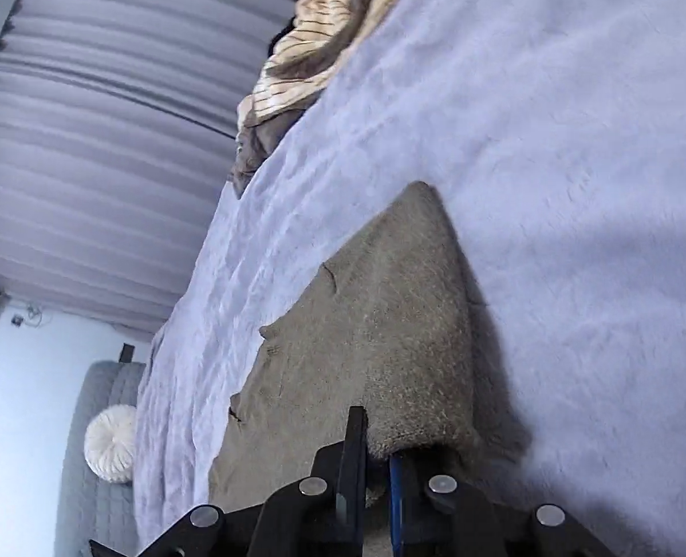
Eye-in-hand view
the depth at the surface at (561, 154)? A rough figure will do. The camera is 0.1 meters from the surface at (561, 154).
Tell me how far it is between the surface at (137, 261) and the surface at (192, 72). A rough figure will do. I'd say 1.1 meters.
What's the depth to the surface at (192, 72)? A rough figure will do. 1.4 meters from the camera.
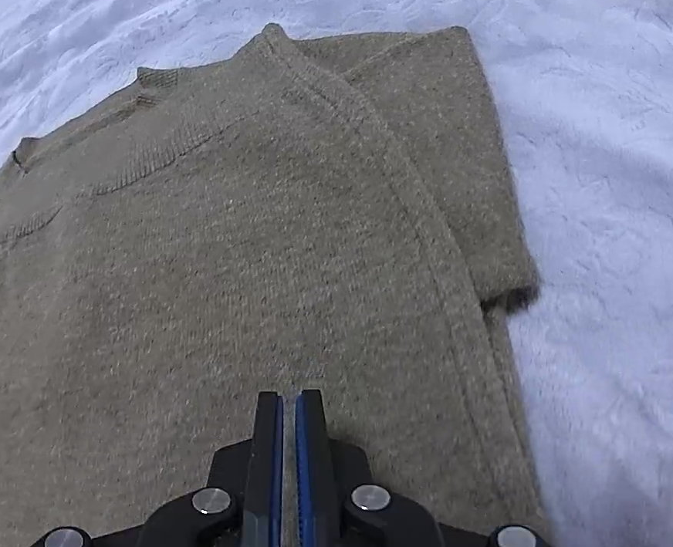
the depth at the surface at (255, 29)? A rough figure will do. The camera is 0.3 meters from the surface at (255, 29).
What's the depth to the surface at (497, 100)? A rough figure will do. 0.2 meters from the camera.
